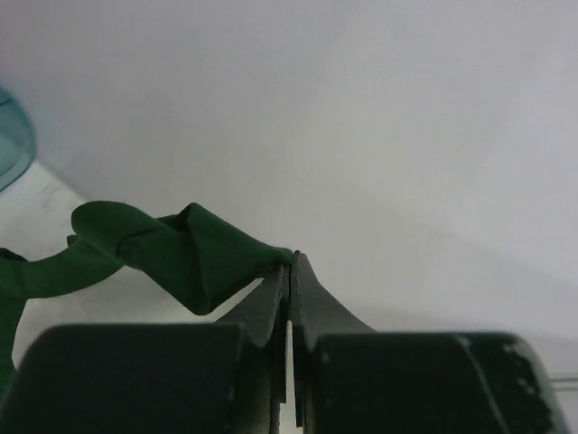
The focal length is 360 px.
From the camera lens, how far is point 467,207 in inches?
18.84

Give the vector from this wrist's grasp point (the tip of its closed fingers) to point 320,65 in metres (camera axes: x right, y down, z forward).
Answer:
(0.029, -0.180, 0.223)

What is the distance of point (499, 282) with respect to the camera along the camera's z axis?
1.903 ft

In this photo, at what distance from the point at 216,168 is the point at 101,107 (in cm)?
16.7

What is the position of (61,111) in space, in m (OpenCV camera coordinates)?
(-0.319, -0.147, 0.480)

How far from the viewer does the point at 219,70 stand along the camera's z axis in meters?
0.396

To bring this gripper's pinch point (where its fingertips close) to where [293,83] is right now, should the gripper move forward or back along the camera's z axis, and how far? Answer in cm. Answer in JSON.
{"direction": "forward", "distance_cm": 24.2}

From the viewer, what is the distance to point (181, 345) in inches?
1.29

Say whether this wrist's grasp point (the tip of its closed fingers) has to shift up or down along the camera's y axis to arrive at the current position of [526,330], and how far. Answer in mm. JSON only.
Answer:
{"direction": "down", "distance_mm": 194}

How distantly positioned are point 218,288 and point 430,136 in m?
0.351

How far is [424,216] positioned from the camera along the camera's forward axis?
0.503 m

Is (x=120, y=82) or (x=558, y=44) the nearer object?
(x=558, y=44)

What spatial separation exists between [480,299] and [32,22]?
2.489ft

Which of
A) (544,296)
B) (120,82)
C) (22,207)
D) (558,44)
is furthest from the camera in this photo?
(544,296)

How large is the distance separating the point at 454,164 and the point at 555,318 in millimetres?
415

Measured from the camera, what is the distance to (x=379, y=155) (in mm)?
441

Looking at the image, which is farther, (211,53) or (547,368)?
(547,368)

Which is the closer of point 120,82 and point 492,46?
point 492,46

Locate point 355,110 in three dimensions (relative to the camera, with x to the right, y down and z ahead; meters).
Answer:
(0.070, -0.123, 0.403)

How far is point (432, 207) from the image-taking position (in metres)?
0.488

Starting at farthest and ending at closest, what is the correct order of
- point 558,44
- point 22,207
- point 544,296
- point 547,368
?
point 547,368
point 544,296
point 22,207
point 558,44

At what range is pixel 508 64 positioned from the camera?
0.342m

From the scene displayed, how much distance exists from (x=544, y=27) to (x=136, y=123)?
465mm

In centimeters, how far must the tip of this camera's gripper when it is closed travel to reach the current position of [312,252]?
45.9

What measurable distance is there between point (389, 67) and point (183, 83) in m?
0.235

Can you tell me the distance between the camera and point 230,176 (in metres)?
0.511

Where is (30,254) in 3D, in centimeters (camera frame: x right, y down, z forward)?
(-36.3, 4.9, 48.1)
